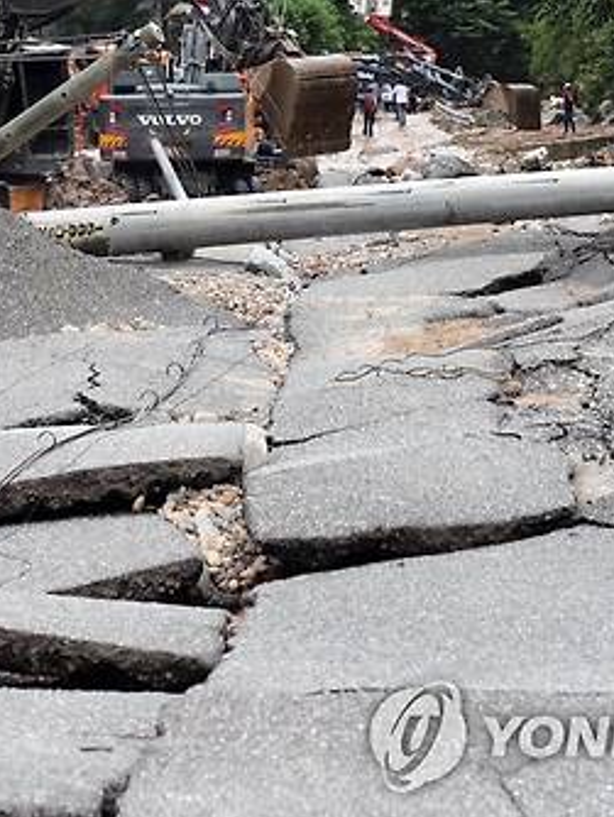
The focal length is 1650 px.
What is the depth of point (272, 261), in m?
11.05
